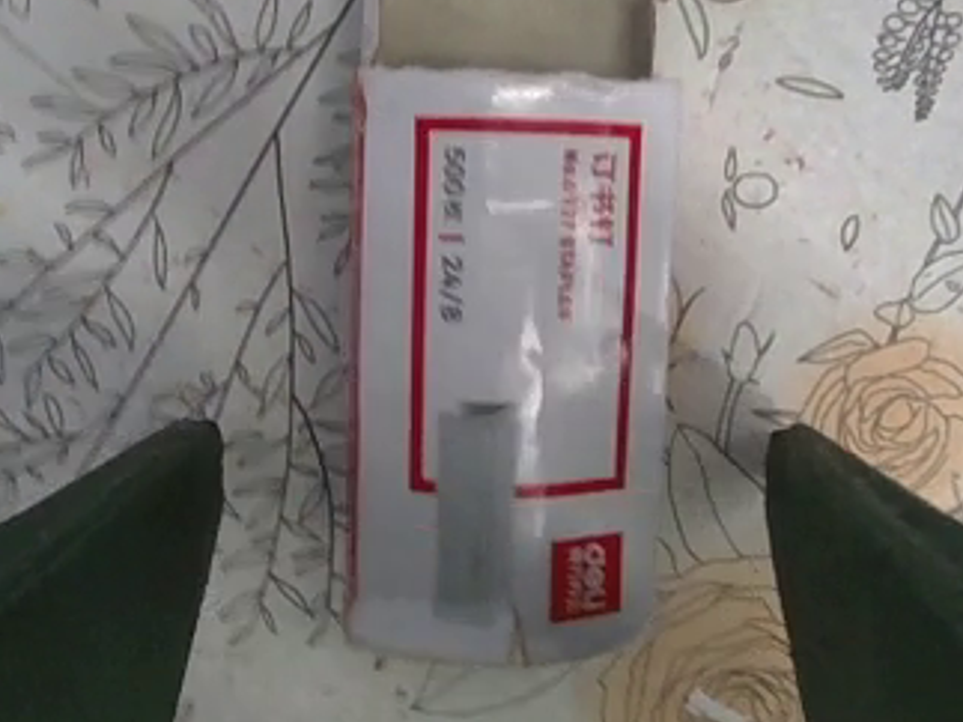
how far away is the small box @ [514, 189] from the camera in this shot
12.9 centimeters

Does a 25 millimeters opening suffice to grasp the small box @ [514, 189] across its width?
No

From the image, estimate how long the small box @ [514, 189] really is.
6.6 centimeters

